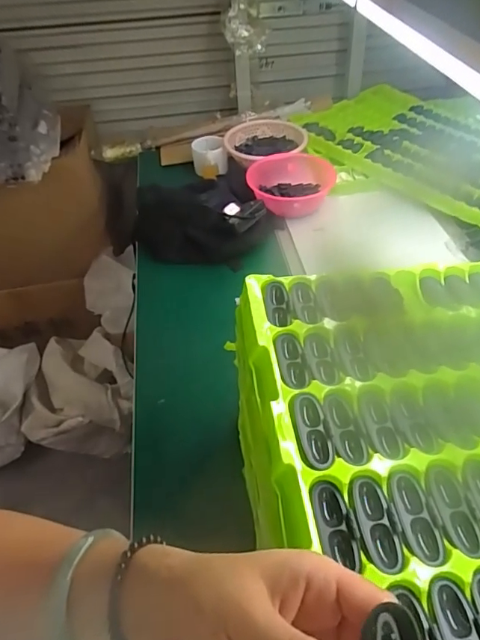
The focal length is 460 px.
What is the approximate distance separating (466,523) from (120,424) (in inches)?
43.47

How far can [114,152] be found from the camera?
1289mm

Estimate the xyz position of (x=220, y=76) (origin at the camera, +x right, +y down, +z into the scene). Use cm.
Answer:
(-6.0, -75.1, 139.6)

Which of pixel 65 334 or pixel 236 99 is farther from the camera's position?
pixel 65 334

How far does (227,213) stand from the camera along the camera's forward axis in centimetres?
88.7

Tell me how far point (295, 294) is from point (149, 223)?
0.560m

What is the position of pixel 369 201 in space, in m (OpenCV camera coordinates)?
(0.289, -0.264, 1.001)

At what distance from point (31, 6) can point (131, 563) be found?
1.459m

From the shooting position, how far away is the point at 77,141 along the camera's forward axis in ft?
4.242

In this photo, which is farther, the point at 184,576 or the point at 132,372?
the point at 132,372

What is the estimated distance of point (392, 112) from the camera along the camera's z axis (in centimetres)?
118.3

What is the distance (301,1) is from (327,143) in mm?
449

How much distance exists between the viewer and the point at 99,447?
4.605 ft

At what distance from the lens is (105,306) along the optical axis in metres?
1.289

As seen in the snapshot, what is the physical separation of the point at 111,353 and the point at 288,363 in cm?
93.3

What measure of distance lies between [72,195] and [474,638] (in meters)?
1.246

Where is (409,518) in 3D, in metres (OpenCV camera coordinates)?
(0.126, 0.147, 0.343)

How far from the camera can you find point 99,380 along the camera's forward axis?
1347 millimetres

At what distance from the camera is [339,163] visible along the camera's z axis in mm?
1069

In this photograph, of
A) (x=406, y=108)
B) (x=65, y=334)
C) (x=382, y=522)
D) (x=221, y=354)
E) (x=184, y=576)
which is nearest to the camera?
(x=184, y=576)

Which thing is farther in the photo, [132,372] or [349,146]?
[132,372]

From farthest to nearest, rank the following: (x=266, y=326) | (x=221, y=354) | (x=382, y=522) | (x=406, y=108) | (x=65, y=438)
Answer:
(x=65, y=438), (x=406, y=108), (x=221, y=354), (x=266, y=326), (x=382, y=522)

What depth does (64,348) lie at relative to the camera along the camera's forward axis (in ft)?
4.551
